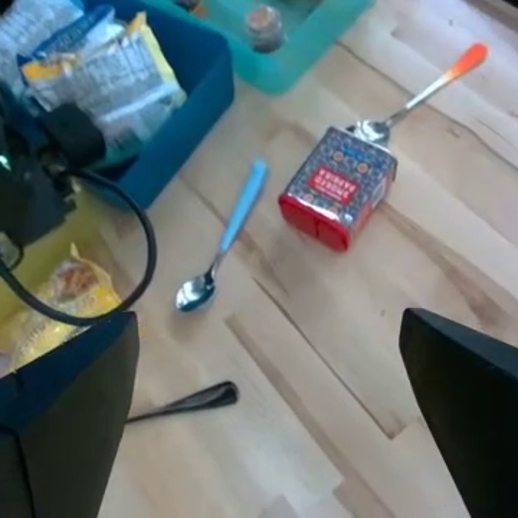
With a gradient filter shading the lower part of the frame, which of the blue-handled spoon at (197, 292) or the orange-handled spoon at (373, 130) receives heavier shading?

the blue-handled spoon

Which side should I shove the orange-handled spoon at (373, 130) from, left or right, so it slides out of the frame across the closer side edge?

left

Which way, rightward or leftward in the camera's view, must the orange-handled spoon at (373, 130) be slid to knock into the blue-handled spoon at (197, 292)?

leftward

